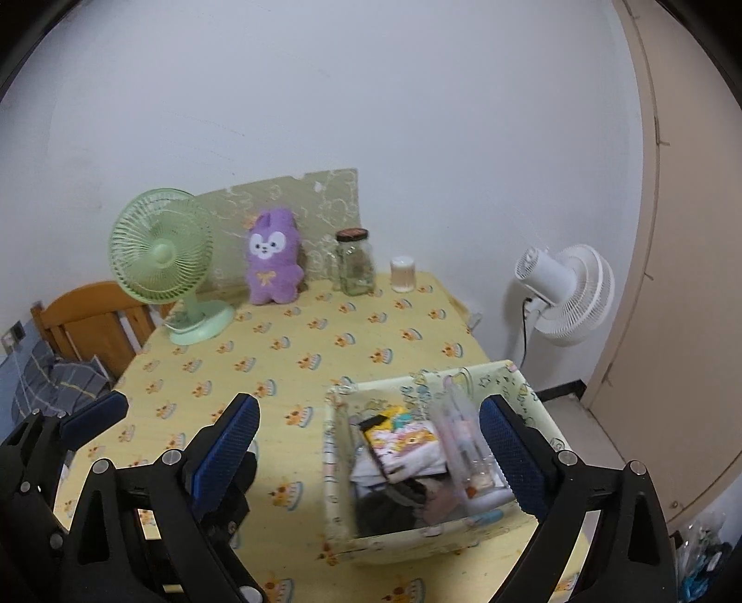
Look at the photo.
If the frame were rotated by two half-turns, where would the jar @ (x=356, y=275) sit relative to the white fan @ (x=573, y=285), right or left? left
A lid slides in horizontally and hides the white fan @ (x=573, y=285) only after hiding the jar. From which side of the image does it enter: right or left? left
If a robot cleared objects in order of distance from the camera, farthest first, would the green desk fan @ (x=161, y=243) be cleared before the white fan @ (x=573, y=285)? no
